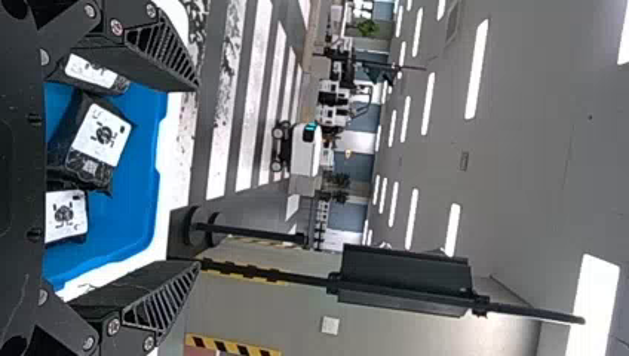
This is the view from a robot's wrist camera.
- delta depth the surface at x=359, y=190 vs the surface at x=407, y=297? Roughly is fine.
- Something like 1098 centimetres.
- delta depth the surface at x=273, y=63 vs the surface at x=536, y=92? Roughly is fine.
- Something like 138 centimetres.
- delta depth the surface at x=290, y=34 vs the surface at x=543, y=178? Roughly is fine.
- Something like 246 centimetres.
